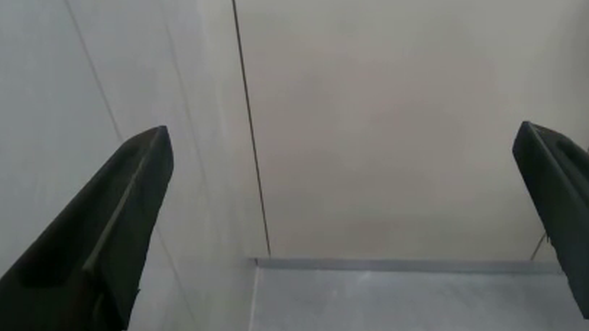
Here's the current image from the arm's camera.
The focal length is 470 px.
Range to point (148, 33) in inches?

13.3

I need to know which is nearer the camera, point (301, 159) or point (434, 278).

point (301, 159)

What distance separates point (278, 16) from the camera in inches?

19.5

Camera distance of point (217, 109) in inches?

22.6

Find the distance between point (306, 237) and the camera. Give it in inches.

29.4

